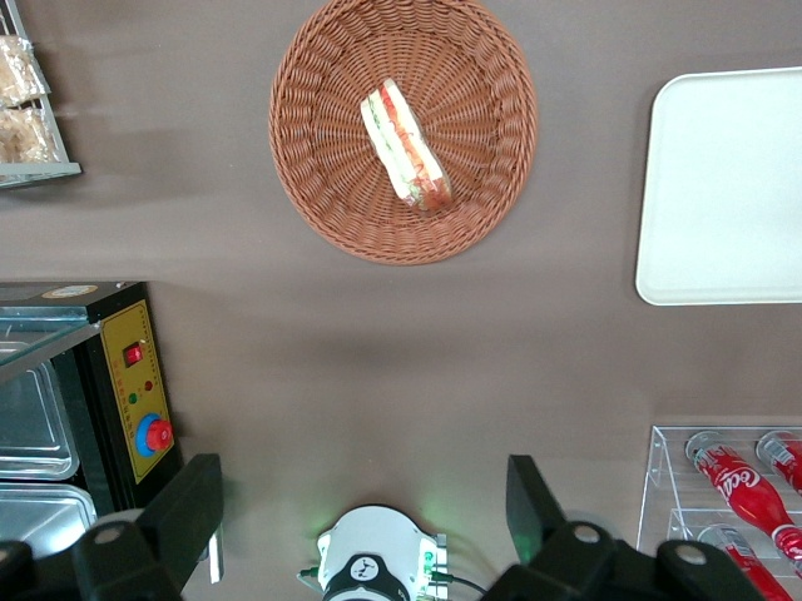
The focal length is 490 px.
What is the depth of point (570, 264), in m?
0.61
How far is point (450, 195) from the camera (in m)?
0.55
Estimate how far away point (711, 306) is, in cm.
60.8
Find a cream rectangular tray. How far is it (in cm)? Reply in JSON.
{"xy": [727, 188], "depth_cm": 56.4}
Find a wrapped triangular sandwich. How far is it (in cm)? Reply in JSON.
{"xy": [405, 144], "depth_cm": 49.1}
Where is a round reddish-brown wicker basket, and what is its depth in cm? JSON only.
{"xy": [313, 188], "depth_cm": 58.3}
